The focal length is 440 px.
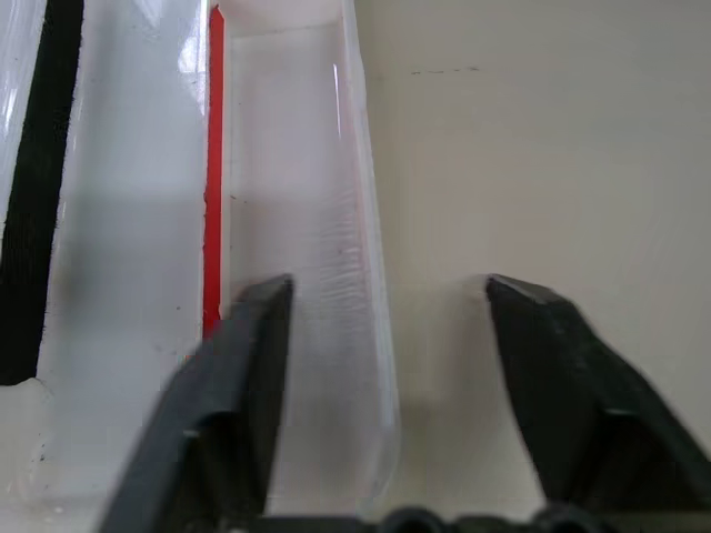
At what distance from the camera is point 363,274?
0.369ft

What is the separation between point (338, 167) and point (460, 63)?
0.166ft

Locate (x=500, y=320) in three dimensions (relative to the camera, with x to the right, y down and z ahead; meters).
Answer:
(0.033, 0.012, 0.100)

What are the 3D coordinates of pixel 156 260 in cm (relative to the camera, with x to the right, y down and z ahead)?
(-5.1, -0.2, 11.3)

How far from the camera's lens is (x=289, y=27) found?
0.14m

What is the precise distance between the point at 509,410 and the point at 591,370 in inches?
1.36

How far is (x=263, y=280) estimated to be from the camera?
0.362 ft

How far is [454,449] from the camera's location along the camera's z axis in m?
0.10

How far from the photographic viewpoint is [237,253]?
114 millimetres

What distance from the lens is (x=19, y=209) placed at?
10.4 cm

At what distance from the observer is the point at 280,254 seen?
11.4 cm

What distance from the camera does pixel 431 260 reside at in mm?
113

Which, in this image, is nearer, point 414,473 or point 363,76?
point 414,473

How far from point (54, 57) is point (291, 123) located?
0.219 feet

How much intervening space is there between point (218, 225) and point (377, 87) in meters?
0.06

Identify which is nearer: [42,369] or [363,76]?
[42,369]

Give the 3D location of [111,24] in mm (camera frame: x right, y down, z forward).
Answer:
(-75, -76, 135)

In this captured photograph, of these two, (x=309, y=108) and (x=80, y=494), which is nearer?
(x=80, y=494)

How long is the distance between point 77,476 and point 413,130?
0.398ft

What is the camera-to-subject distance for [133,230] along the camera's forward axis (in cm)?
11.5

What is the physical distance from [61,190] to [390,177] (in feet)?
0.29
